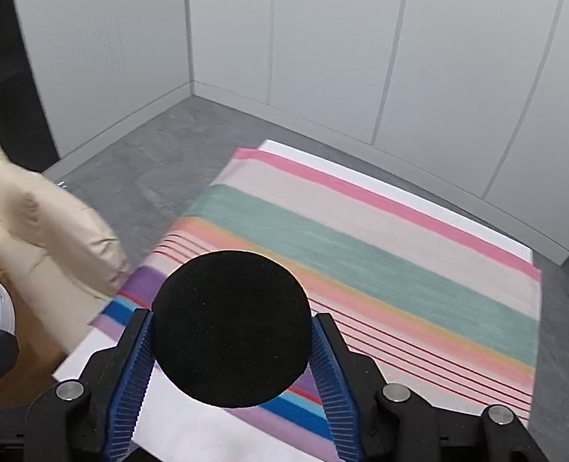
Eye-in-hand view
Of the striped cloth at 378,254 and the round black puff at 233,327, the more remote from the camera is the striped cloth.
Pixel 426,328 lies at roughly 464mm from the camera.
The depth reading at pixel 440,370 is 422mm.
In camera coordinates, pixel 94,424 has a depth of 62mm.
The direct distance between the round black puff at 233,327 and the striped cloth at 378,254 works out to 454mm.
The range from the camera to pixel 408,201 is 623mm.
